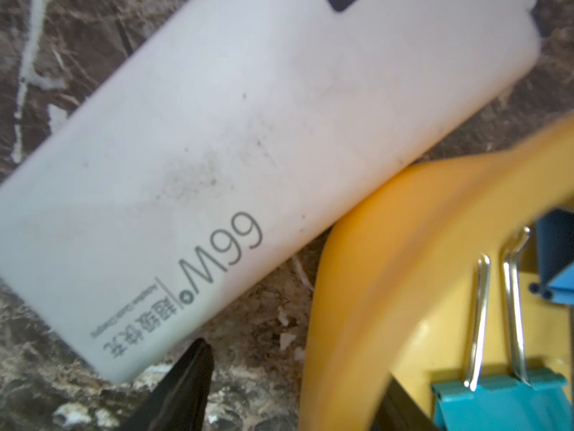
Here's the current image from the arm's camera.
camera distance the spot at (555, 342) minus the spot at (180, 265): 4.1 cm
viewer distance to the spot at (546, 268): 8.7 cm
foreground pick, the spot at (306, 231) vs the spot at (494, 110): the spot at (306, 231)
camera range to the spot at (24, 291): 6.4 cm
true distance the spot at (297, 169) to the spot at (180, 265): 4.0 cm
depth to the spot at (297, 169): 6.3 cm
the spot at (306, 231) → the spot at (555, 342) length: 12.4 cm
